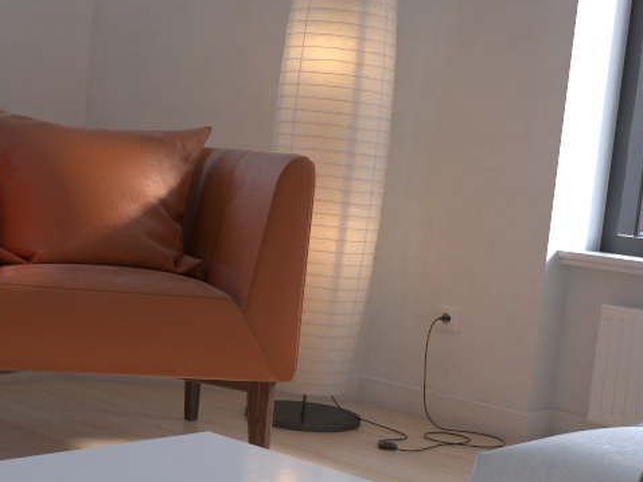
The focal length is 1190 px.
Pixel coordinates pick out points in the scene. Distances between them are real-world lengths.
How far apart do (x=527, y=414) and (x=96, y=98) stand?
1.71 meters

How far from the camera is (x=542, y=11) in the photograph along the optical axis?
3.63m

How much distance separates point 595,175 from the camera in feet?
12.4

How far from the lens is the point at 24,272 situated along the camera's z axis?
2726 mm

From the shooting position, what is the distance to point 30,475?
44.3 inches

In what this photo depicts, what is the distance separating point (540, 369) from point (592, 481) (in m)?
2.17

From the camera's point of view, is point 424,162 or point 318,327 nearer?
point 318,327

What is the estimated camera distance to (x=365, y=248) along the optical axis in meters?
3.54

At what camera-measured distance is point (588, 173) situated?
3.74 metres

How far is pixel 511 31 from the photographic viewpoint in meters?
3.70

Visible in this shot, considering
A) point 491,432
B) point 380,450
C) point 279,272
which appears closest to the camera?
point 279,272

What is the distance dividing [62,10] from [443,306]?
152cm

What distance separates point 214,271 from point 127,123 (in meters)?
1.06

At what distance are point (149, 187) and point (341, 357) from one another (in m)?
0.86

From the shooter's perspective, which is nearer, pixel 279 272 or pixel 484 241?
pixel 279 272

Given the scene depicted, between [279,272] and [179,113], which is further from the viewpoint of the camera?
[179,113]

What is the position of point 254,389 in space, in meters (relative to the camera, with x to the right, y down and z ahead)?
(-0.16, 0.36, 2.85)

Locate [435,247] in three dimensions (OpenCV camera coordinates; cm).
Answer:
(37, 2, 386)

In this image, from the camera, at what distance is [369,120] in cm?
348

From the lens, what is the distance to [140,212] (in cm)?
300

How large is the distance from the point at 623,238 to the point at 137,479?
114 inches

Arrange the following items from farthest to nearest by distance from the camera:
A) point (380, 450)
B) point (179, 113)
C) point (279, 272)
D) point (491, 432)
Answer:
1. point (179, 113)
2. point (491, 432)
3. point (380, 450)
4. point (279, 272)

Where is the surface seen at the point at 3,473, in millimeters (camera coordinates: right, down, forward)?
(-303, 221, 1126)
